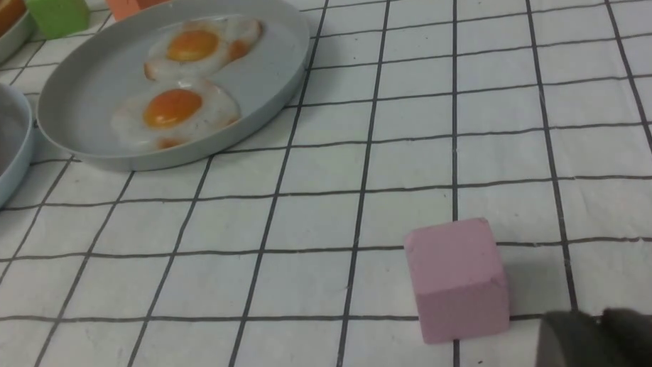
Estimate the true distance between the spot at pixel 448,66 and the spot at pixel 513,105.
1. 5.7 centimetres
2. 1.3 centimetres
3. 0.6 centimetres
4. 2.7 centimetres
1
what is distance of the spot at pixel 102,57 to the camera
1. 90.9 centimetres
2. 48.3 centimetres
2
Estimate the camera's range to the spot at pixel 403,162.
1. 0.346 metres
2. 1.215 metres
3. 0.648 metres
1
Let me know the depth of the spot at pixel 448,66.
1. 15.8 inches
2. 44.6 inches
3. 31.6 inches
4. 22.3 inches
1
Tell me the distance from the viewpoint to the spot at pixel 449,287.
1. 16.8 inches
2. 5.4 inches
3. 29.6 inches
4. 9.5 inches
4
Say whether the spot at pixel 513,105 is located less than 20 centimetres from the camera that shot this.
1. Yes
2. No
2
